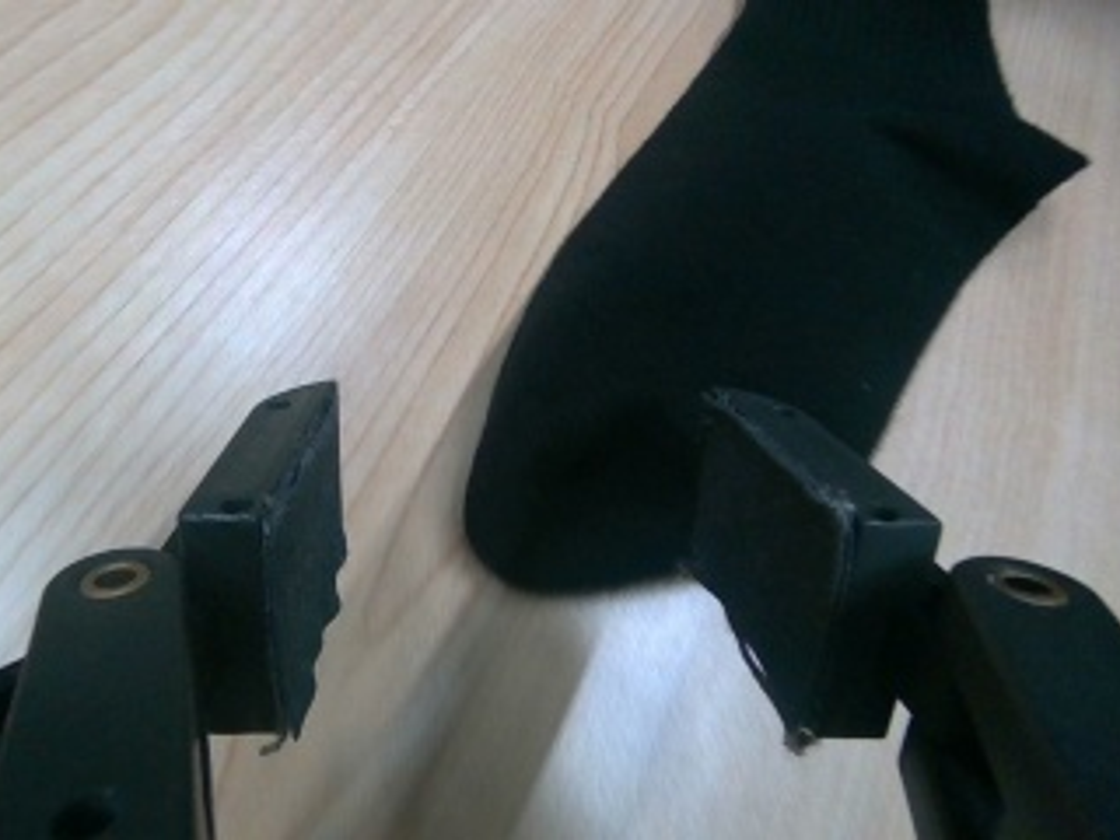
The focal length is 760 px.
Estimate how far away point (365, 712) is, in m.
0.113
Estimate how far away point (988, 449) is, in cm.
15.5
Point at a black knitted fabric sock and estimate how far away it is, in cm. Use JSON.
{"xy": [768, 257], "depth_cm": 16.3}
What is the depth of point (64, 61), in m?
0.161
